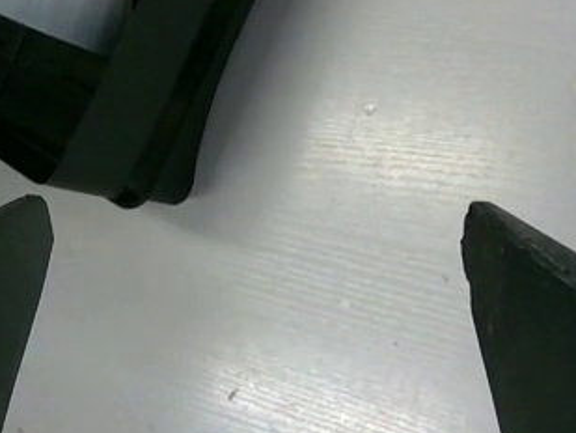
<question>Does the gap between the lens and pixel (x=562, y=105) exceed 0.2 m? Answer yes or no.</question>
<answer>Yes</answer>
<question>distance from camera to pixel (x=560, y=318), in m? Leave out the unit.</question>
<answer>0.099</answer>
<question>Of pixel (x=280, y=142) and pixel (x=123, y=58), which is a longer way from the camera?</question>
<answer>pixel (x=280, y=142)</answer>
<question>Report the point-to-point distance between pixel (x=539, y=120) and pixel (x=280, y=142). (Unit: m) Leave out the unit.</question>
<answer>0.144</answer>
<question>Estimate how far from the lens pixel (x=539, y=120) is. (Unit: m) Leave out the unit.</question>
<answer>0.362</answer>
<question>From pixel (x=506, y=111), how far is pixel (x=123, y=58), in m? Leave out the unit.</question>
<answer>0.193</answer>
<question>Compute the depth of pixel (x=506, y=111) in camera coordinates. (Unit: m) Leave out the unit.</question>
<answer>0.369</answer>
